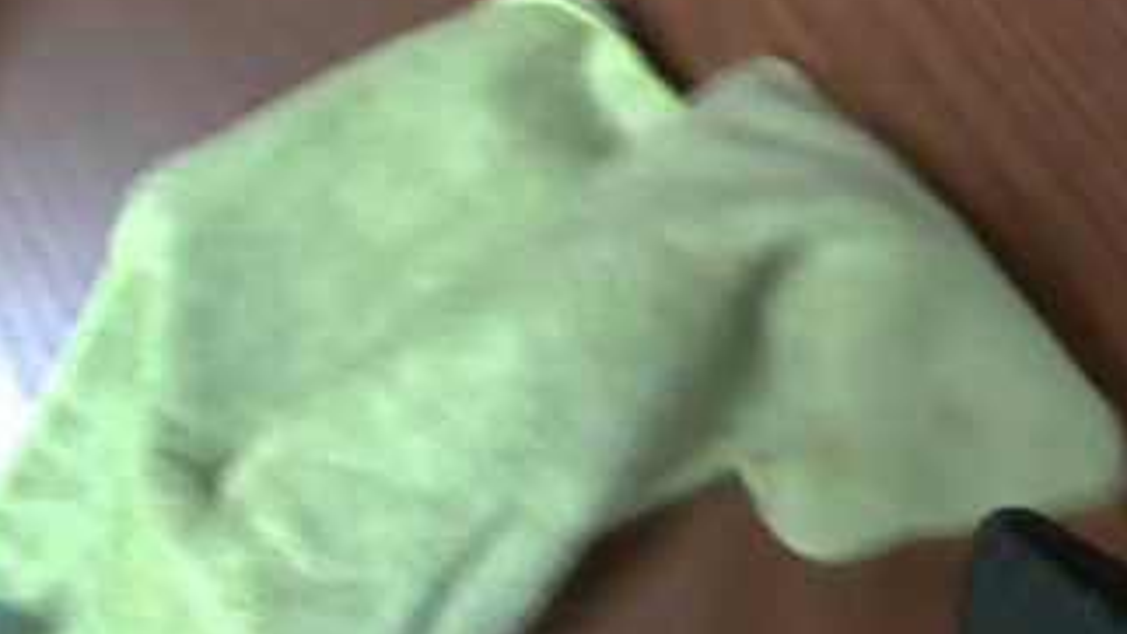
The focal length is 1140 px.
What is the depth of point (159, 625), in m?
0.277
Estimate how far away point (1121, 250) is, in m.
0.273
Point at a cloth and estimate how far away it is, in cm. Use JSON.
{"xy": [519, 292], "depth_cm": 21.3}
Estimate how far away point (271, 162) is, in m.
0.278
